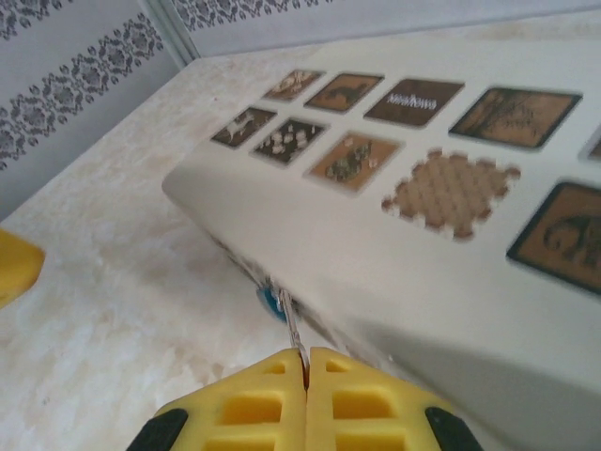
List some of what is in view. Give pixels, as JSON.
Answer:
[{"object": "padlock", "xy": [272, 303]}, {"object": "key", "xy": [293, 331]}]

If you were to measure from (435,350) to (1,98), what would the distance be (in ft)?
2.34

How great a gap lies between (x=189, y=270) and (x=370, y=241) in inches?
8.00

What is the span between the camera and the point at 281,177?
7.47 inches

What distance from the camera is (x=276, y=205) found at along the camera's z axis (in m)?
0.18

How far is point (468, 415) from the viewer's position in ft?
0.30

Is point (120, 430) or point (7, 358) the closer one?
point (120, 430)

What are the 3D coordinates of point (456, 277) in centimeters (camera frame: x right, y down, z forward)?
(4.9, 1.5, 11.6)

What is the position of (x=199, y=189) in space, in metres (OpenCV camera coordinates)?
(-0.059, -0.023, 0.214)

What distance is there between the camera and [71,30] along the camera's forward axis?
2.004 ft

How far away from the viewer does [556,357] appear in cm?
9.2

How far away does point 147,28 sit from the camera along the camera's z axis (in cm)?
70.1

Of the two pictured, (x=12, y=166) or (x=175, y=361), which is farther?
(x=12, y=166)

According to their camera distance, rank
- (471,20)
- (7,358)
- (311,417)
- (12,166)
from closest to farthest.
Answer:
(311,417) → (7,358) → (471,20) → (12,166)

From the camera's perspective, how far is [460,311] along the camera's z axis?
109 millimetres

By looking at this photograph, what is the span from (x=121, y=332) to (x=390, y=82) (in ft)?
0.86

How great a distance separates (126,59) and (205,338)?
639 millimetres

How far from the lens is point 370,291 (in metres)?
0.12
